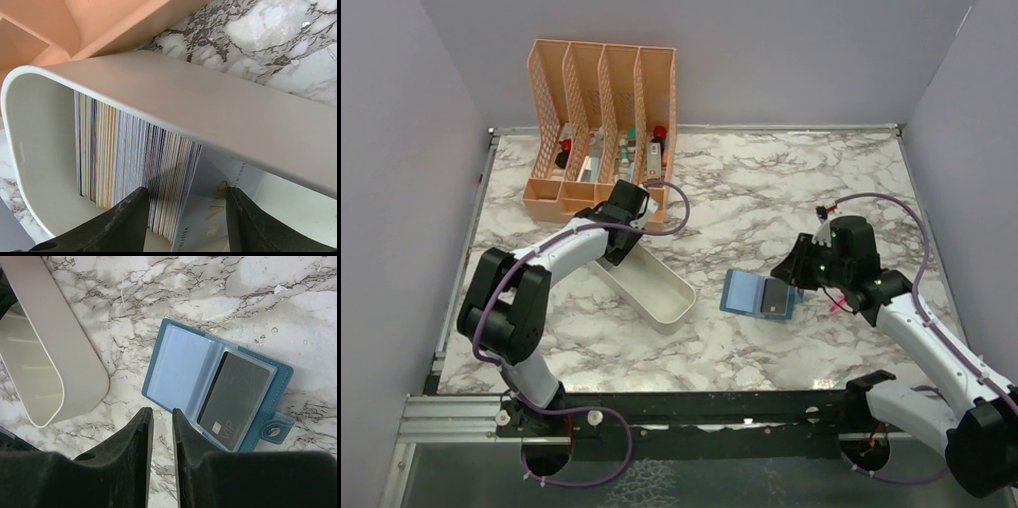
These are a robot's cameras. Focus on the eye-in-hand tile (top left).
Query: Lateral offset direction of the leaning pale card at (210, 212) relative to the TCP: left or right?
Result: Right.
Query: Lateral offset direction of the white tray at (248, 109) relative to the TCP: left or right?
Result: Right.
